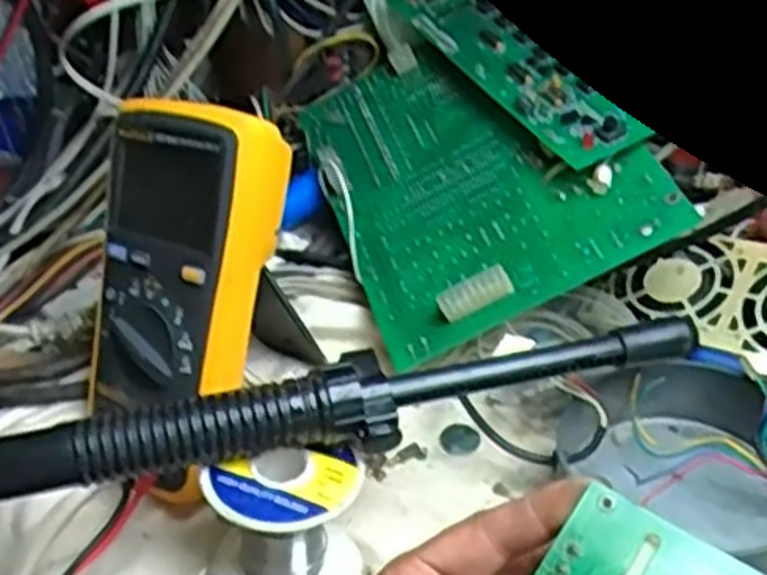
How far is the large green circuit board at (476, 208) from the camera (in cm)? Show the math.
Edges: (375, 327), (673, 178)
Physical size ≈ 18.3 cm
Size in pixels = √((673 - 375)² + (327 - 178)²) = 333 px
Focal length ≈ 950 px
Depth = focal length × physical size / size in pixels = 950 × 18.3 / 333 = 52.2 cm
